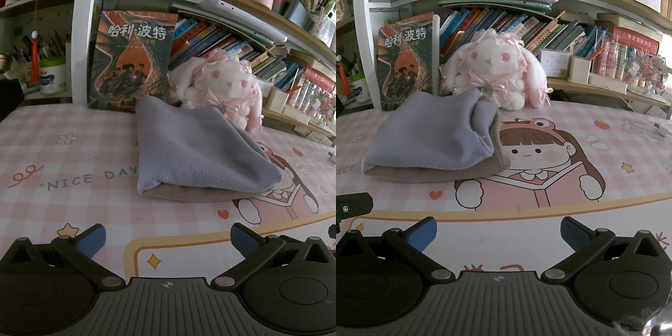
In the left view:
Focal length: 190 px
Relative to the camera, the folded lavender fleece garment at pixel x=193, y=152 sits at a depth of 23.0 cm.
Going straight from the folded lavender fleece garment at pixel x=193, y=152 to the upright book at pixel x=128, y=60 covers 26.0 cm.
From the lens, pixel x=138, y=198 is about 23.6 cm away.
